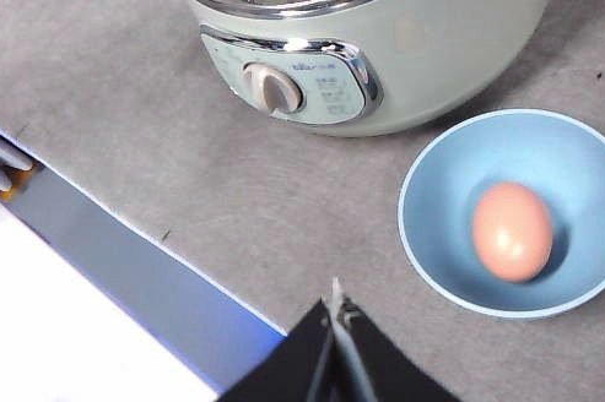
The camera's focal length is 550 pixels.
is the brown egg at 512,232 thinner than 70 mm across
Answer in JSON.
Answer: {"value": true}
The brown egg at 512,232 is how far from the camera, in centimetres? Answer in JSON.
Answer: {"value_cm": 30.2}
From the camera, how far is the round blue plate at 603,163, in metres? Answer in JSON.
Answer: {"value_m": 0.295}
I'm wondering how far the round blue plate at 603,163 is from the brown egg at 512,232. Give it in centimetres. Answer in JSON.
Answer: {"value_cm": 5.9}
